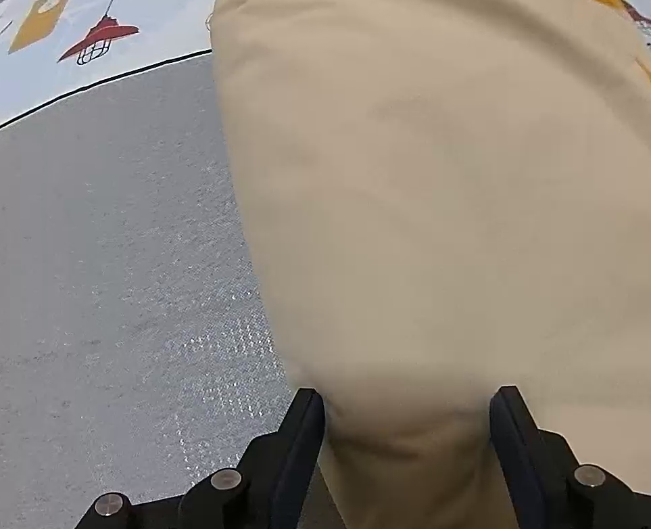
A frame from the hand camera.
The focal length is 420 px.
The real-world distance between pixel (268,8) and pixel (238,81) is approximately 5 centimetres.
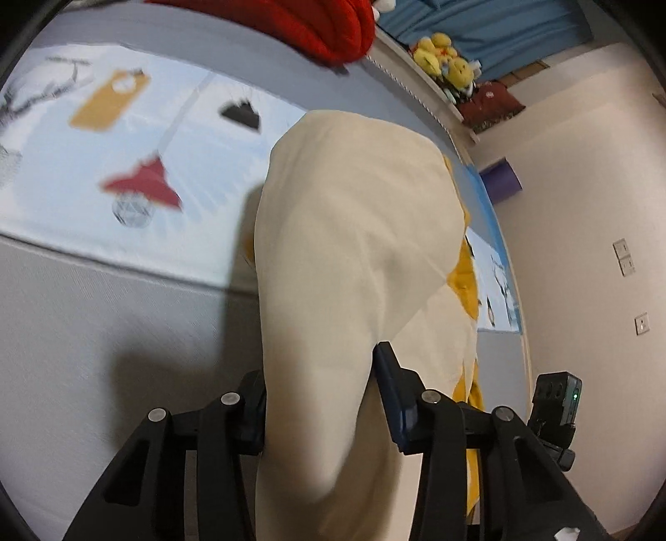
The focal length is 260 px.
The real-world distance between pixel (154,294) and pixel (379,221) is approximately 14 centimetres.
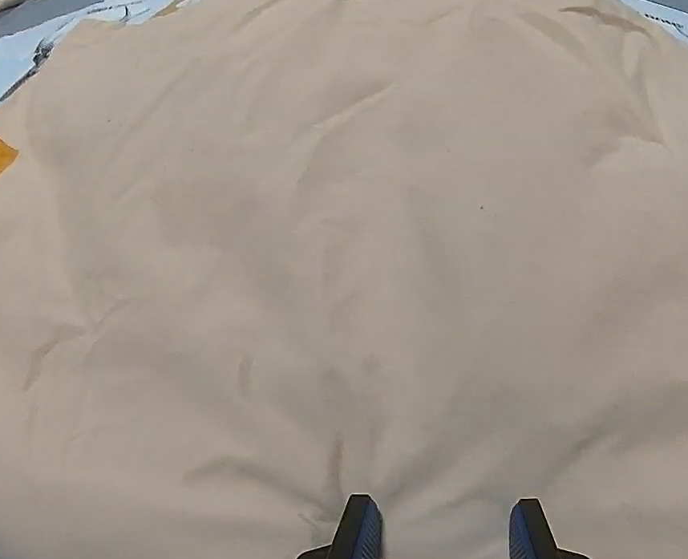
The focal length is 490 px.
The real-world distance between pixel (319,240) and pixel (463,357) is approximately 6 centimetres.
